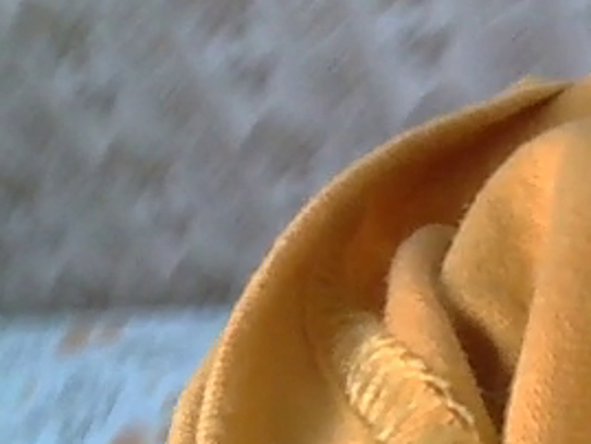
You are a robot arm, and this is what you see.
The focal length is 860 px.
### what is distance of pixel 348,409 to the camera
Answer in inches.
3.2

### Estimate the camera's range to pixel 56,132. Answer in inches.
30.8

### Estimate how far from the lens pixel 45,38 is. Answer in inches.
28.2

